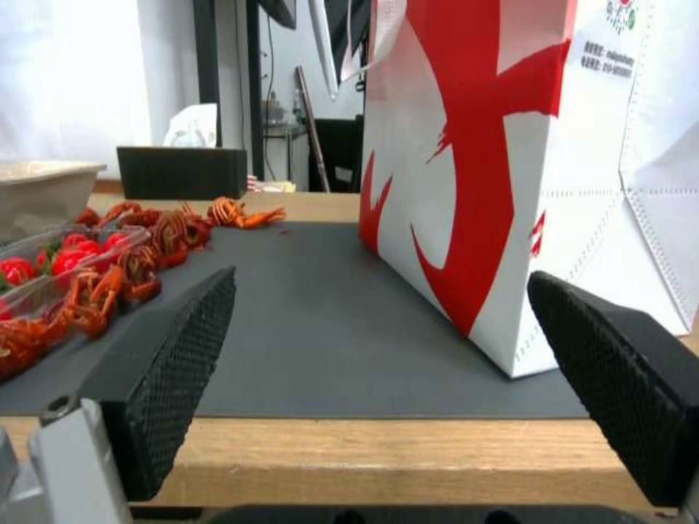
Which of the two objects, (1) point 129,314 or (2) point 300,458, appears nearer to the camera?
(2) point 300,458

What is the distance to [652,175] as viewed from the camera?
244 mm

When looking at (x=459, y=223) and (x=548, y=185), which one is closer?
(x=548, y=185)

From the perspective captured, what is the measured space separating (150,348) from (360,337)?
21.4cm

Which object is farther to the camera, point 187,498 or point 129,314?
point 129,314

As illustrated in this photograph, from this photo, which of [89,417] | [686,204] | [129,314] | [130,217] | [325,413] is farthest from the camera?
[130,217]

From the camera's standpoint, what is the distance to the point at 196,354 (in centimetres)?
9.5

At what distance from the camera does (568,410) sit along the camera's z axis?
0.705 feet

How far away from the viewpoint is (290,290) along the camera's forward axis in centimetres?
36.0

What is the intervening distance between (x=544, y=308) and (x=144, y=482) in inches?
4.58

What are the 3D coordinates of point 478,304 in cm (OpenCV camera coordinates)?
(9.6, 2.4, 26.4)

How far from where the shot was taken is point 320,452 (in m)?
0.189

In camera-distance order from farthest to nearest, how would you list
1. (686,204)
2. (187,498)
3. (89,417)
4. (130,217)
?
(130,217), (686,204), (187,498), (89,417)

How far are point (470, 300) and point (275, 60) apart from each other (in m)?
2.765

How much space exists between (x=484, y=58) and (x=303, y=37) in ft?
9.013

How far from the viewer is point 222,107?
1004mm

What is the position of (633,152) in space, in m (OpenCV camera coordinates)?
(0.190, -0.056, 0.234)

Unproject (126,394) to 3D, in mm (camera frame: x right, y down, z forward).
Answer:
(-46, 20, 71)

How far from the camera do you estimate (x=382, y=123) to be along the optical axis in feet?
1.258

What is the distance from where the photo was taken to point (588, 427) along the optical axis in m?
0.204

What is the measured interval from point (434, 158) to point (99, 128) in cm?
77.3

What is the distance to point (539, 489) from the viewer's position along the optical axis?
0.588ft

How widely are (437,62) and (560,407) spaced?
0.686 ft
